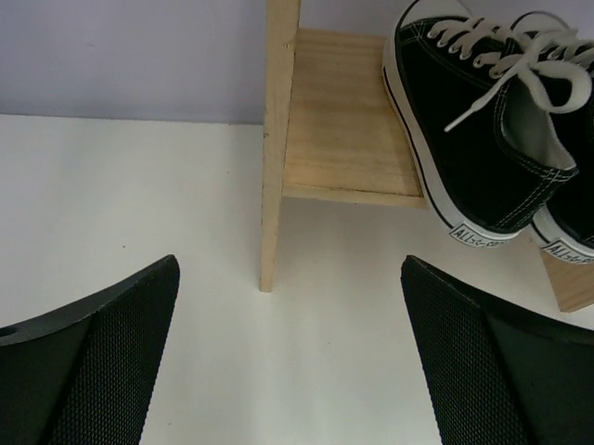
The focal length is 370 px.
- Tell me the distance between pixel x=76, y=202 and the black shoe at x=463, y=130. I need it in centimetres. Digits only.
= 47.3
- Pixel x=338, y=143 vs the black shoe at x=463, y=130: is the first one farther from the camera? (Y/N)
= Y.
- Let me check the distance from pixel x=338, y=143 to pixel x=361, y=261. I need it in centimetres. Digits only.
= 22.5
- How far do you reckon pixel x=296, y=96 is from pixel x=359, y=222 in centimetres? Digits only.
= 24.2
- Is pixel x=76, y=202 less than 20 centimetres out from the lens? (Y/N)
= N.
- Between pixel x=296, y=96 and pixel x=359, y=222, which is nearer the lens?
= pixel x=296, y=96
- What depth would a depth sensor at the camera report for pixel x=71, y=415 in centimetres? Digits only.
= 7.8
- Depth of pixel x=278, y=168 from the viewer in centimetres? Digits only.
= 24.2
